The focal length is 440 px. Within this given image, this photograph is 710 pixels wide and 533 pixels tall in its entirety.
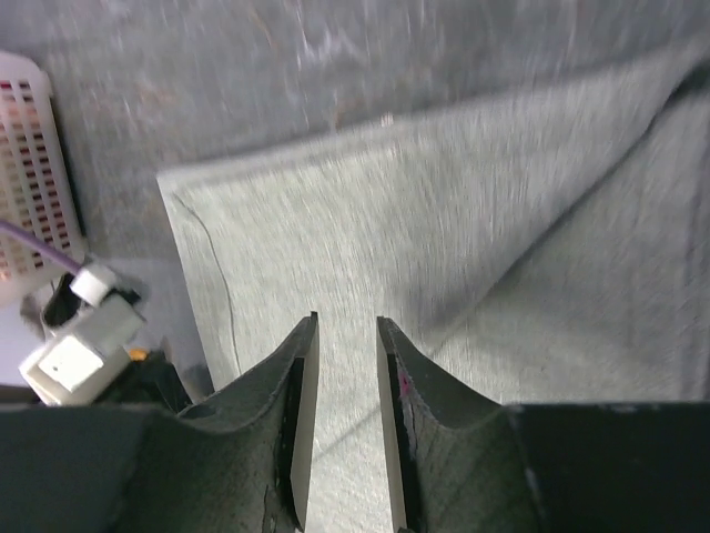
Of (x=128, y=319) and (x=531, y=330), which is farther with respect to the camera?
(x=128, y=319)

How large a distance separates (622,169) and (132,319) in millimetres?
246

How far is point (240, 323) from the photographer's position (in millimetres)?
254

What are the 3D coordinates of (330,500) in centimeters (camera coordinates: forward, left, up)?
(24.6, 1.3, -13.3)

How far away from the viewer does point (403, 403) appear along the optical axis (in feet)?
0.28

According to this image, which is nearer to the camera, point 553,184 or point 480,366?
point 553,184

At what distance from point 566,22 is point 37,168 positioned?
17.21 inches

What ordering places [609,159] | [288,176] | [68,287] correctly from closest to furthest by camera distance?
[609,159]
[288,176]
[68,287]

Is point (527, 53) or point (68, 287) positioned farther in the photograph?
point (68, 287)

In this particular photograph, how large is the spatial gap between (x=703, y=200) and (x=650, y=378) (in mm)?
48

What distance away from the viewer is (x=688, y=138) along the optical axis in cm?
9.5

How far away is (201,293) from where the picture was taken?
10.36 inches

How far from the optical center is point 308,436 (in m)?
0.12

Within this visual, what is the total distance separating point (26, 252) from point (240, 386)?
0.42m

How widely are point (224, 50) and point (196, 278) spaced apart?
5.01 inches

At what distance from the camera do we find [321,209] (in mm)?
179

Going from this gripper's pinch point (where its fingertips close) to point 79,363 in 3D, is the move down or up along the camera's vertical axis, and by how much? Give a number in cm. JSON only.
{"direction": "down", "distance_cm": 2.9}

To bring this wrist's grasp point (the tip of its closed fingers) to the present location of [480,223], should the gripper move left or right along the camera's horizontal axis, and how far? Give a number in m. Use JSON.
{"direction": "right", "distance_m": 0.042}

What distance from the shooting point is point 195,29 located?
209 mm

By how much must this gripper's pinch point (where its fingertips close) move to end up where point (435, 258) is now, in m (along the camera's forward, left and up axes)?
(0.001, -0.030, 0.024)

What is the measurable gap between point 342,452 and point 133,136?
24.5 cm

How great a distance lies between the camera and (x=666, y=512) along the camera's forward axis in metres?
0.03

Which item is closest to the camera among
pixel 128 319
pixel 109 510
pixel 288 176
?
pixel 109 510

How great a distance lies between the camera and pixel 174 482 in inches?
1.55

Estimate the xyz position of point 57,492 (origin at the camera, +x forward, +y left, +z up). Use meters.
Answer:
(0.031, 0.021, -0.016)

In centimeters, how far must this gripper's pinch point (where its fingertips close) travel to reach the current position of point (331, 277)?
4.6

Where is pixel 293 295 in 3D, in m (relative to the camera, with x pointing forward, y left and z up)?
(0.214, 0.029, -0.014)
